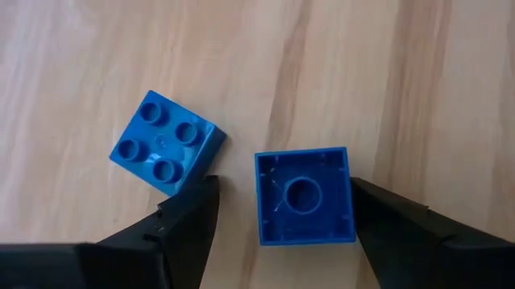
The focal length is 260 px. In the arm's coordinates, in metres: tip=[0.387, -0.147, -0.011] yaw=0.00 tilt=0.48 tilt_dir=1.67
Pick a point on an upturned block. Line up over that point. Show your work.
Upturned block: at (304, 197)
Where the gripper would land: (283, 192)
Error right in the image ~ 0.006 m
Error up in the image ~ 0.000 m
Image right, in the arm's axes = (cos(yaw), sin(yaw)) = (cos(0.00), sin(0.00)) = (1.000, 0.000)
Image up, in the arm's axes = (-sin(yaw), cos(yaw)) = (0.000, 1.000)
Move = error right * image right + error up * image up = 0.006 * (1.000, 0.000) + 0.000 * (0.000, 1.000) = (0.006, 0.000) m
New position = tip + move = (0.387, -0.147) + (0.006, 0.000) = (0.393, -0.147) m
Length of the move = sqrt(0.006**2 + 0.000**2) = 0.006 m
Lined up before the move (within 0.02 m)? 0.006 < 0.02, so yes
